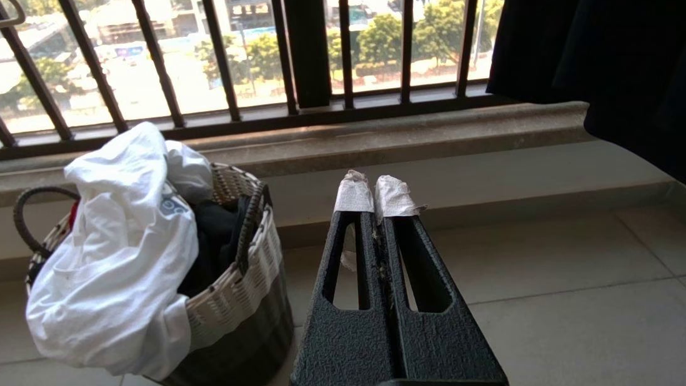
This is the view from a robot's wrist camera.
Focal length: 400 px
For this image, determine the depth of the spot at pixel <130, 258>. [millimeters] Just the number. 497
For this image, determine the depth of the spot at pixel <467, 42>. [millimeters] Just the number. 836
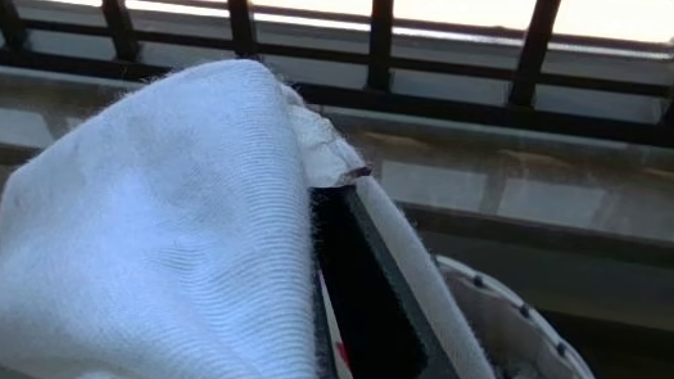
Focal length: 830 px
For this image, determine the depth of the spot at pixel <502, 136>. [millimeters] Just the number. 789
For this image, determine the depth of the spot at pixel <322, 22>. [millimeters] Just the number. 772
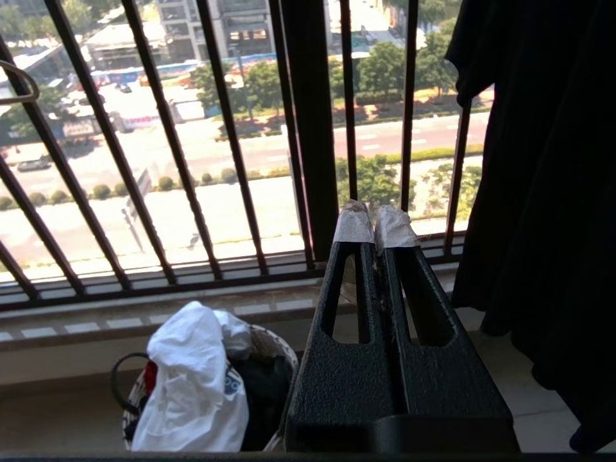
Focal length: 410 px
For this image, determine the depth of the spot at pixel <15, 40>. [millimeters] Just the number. 779
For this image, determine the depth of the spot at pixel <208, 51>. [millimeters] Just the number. 790
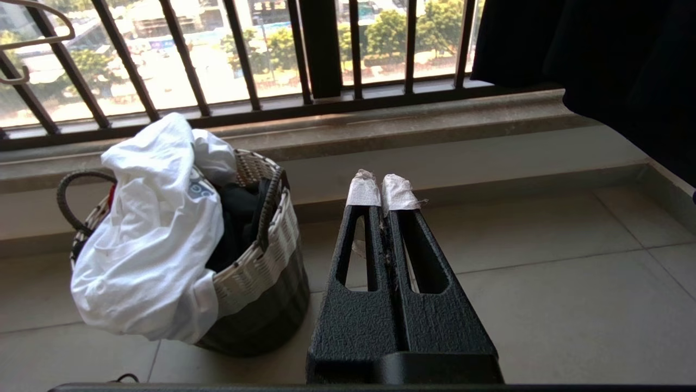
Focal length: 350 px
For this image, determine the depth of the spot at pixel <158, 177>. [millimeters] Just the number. 526
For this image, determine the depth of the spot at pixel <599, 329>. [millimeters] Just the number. 700
